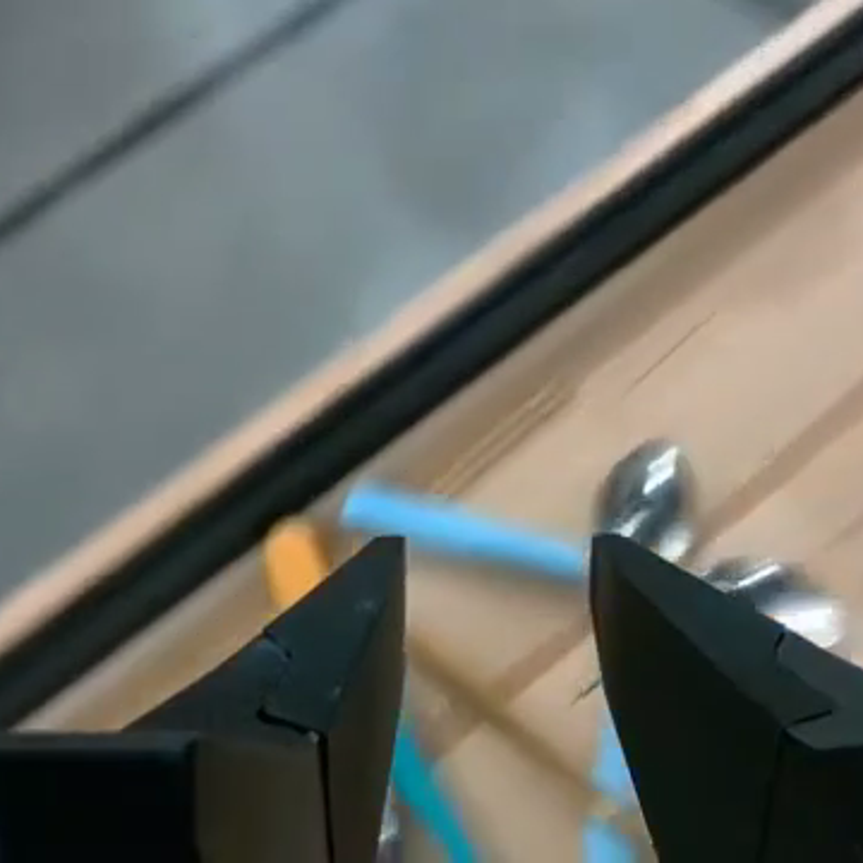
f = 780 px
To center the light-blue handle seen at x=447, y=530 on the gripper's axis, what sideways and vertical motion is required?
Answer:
0.006 m left / 0.060 m down.
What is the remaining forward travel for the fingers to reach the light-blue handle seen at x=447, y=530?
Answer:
0.133 m.
